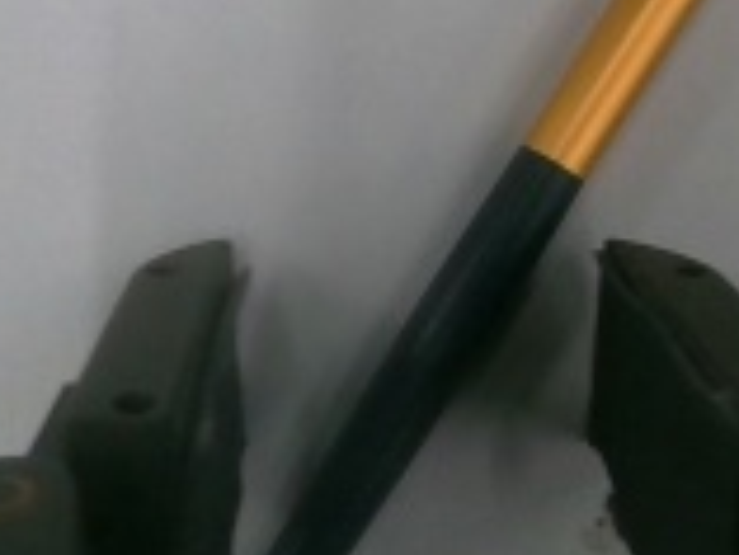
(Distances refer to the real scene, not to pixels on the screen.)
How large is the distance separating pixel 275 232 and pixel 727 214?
48 mm

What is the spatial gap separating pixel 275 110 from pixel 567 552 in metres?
0.057

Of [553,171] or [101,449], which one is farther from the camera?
[553,171]

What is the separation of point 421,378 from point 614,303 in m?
0.026

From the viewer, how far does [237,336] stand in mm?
108

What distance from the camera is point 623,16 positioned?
0.337ft

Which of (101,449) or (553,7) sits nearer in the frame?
(101,449)

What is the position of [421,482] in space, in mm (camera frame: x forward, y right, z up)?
(111, 5, -22)

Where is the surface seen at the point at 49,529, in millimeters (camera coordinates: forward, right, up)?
(62, -20, -15)

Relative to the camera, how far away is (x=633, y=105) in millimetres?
104

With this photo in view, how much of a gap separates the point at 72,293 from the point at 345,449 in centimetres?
3.3

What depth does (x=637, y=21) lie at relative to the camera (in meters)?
0.102

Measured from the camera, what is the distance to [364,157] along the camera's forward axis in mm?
107

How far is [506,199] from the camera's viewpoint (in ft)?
0.342

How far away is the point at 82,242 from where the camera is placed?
10.6cm

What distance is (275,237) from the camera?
107 mm

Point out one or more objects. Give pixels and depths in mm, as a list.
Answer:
- makeup brush [637,25]: 102 mm

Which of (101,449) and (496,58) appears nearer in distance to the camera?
(101,449)
